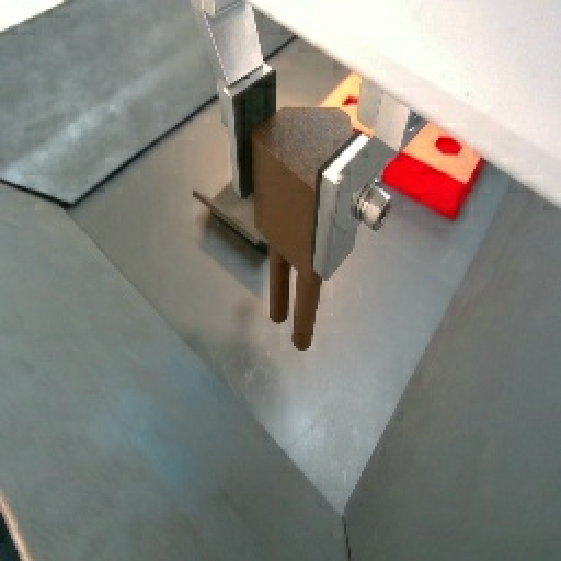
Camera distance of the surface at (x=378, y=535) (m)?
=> 0.253 metres.
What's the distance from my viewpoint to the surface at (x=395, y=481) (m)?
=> 0.275 metres.
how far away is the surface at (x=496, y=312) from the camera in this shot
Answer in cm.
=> 32.6 centimetres.
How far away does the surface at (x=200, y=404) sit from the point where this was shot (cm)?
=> 31.4 centimetres.
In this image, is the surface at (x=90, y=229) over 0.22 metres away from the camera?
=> Yep.
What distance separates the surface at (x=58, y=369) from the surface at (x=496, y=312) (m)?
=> 0.388 metres.
